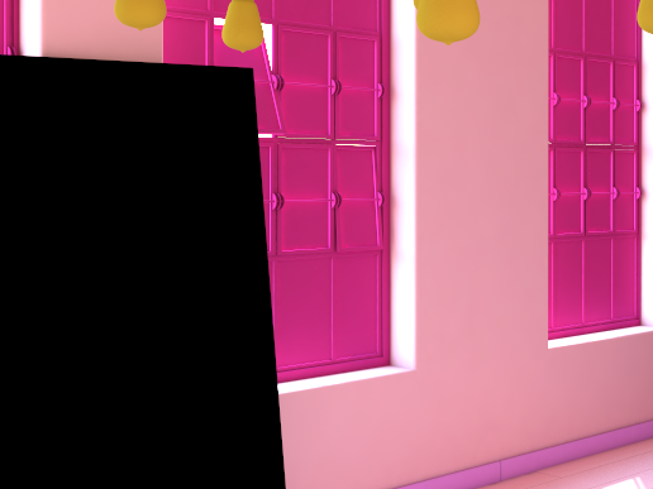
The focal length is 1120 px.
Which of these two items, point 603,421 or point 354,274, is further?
point 603,421

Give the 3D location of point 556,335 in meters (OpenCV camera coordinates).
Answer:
(1.44, 0.57, 6.98)

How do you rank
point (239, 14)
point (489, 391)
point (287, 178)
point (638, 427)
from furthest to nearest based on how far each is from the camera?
point (638, 427)
point (489, 391)
point (287, 178)
point (239, 14)

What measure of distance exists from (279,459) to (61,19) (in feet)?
6.59

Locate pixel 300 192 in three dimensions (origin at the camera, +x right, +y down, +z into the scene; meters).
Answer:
(-0.13, -0.26, 5.68)

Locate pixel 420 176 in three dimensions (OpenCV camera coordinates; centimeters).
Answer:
(50, -36, 590)

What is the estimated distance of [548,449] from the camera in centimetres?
663

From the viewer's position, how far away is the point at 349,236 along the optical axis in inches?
231

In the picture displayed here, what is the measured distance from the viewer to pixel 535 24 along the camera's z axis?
6.44 meters

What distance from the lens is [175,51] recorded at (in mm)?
5189

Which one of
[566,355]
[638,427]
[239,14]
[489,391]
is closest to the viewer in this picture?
[239,14]

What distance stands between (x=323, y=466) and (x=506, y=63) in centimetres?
246

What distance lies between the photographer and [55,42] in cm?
459

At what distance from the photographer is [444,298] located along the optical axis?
605 centimetres

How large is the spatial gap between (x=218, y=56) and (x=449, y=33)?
376cm

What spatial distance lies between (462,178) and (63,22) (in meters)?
2.39

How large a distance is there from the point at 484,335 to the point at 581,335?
1137 mm

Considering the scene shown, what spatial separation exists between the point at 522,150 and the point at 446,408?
60.6 inches

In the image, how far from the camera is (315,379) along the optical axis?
18.7 feet

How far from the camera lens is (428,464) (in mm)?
6031

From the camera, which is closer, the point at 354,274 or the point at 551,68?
the point at 354,274

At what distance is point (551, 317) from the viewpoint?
6.97 meters

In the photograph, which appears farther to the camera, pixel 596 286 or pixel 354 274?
pixel 596 286
